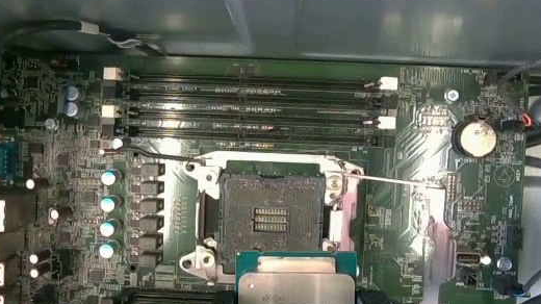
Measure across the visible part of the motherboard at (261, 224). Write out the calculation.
Actual span: about 28.1 cm
Edges: (29, 221), (520, 229)
Span in the image = sqrt((520 - 29)^2 + (229 - 221)^2) = 491 px
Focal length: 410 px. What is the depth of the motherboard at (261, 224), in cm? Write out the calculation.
Distance = focal length * actual span / span in the image = 410 * 28.1 / 491 = 23.5 cm
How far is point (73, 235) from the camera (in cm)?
24.0
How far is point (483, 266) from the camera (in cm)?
23.5
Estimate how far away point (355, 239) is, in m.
0.235
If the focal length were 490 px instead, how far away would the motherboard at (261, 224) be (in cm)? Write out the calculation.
Distance = focal length * actual span / span in the image = 490 * 28.1 / 491 = 28.0 cm
